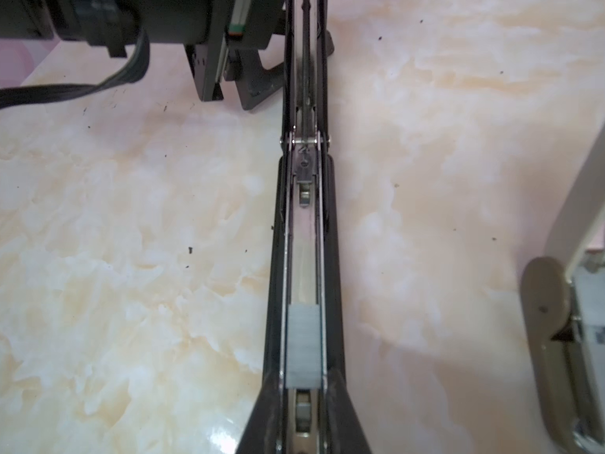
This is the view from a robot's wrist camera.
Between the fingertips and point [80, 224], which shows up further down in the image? The fingertips.
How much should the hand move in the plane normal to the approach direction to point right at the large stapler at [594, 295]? Right: 100 millimetres, up: 31 millimetres.
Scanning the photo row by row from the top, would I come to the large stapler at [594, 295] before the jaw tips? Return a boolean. True.
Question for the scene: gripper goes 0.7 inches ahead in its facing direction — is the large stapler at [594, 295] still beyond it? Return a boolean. False
